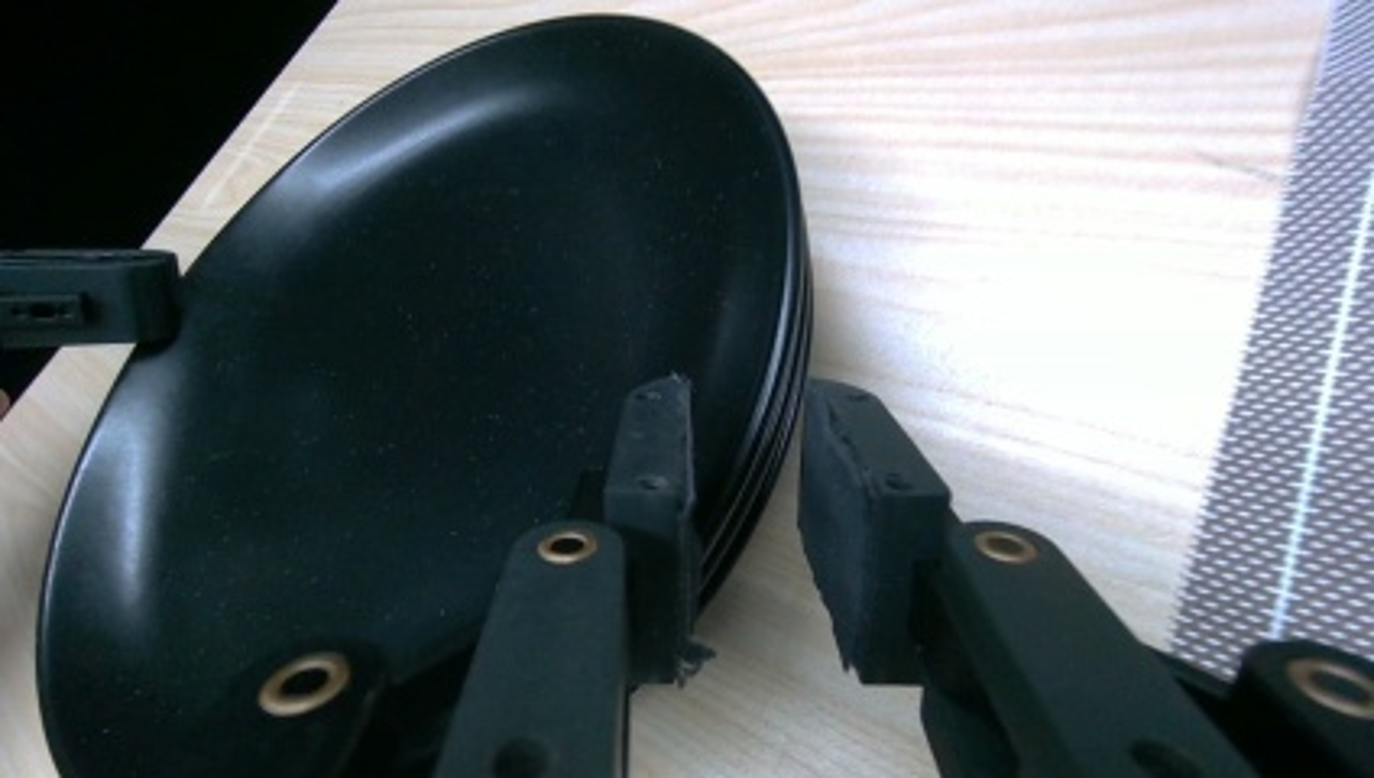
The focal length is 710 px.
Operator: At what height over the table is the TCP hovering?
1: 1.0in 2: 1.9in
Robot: 2
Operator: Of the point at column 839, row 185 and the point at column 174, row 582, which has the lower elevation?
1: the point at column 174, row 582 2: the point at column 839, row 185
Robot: 2
